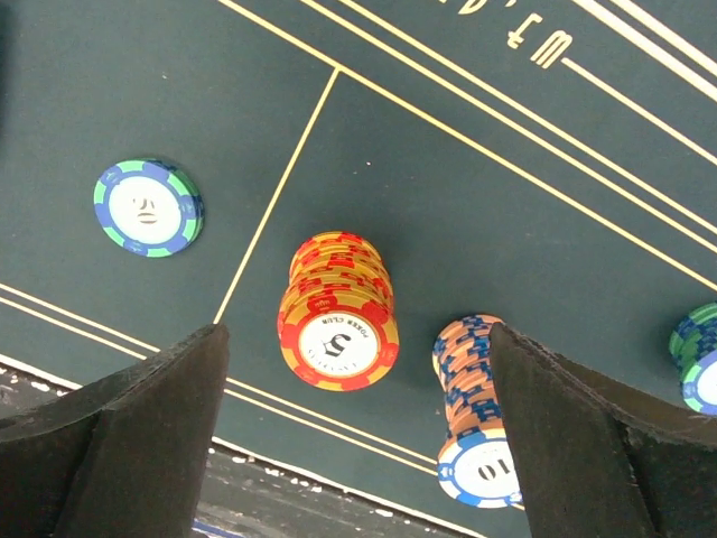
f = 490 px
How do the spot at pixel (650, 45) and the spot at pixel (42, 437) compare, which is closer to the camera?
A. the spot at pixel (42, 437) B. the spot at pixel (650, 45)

A

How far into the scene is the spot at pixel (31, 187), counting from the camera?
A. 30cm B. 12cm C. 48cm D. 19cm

D

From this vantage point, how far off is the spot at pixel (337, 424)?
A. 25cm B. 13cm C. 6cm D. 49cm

A

